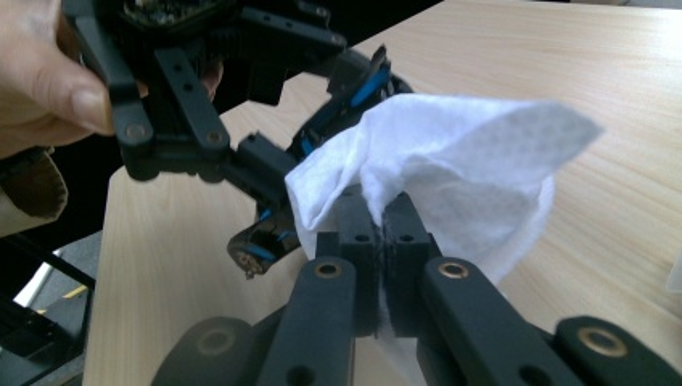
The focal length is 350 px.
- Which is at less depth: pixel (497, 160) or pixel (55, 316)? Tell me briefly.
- Pixel (497, 160) is in front.
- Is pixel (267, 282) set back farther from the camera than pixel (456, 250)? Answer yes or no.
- yes
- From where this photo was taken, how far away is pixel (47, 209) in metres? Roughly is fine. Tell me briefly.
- It's roughly 0.22 metres from the lens.
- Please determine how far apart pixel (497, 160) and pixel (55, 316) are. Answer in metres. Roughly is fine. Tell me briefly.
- Around 1.68 metres.
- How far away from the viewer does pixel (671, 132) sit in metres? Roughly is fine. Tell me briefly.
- 0.23 metres.
